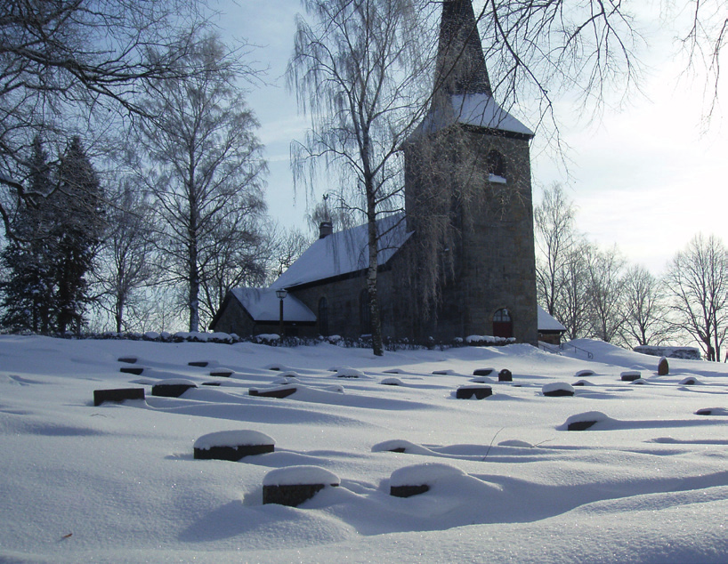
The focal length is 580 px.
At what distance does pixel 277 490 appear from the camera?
7.00 feet

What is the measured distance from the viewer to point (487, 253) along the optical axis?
2392 centimetres

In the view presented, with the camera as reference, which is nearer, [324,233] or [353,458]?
[353,458]

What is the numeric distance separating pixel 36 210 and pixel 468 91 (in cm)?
636

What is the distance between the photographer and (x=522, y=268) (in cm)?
2455

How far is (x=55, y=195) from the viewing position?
7957 mm

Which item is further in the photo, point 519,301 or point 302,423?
point 519,301

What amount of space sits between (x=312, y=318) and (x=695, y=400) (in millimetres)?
23825

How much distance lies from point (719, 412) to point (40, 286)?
2978 centimetres

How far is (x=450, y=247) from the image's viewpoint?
62.3 feet

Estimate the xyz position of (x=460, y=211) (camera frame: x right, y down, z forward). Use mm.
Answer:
(3892, -2852, 23297)

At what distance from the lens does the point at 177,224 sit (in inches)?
813

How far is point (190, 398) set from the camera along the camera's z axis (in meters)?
5.25

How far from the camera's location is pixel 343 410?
4.77 metres

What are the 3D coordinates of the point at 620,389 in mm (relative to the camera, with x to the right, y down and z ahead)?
(3470, 1449, 7812)

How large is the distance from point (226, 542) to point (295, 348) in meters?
13.1

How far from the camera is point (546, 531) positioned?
5.74ft

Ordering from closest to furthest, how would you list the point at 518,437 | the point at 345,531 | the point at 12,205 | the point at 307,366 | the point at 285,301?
the point at 345,531 → the point at 518,437 → the point at 12,205 → the point at 307,366 → the point at 285,301

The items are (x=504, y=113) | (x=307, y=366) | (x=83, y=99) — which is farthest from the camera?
(x=307, y=366)

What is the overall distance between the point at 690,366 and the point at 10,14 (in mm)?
16520

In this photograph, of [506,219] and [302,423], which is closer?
[302,423]

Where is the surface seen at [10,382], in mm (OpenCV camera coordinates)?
(-3373, 955, 5512)

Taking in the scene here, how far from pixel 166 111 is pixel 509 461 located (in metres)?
6.02
